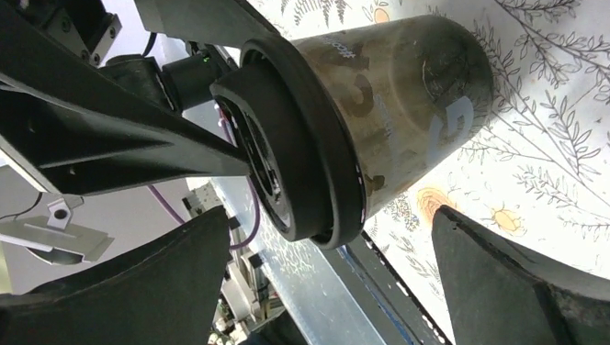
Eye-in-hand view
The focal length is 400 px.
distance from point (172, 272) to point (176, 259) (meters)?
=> 0.004 m
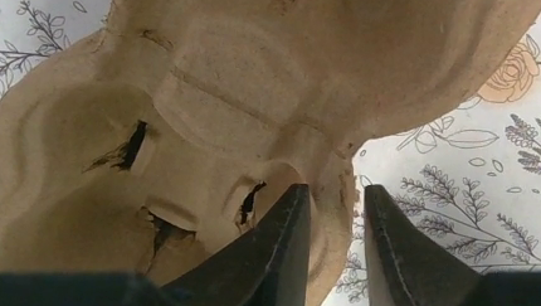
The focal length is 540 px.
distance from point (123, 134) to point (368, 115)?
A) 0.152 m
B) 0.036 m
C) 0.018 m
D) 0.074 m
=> D) 0.074 m
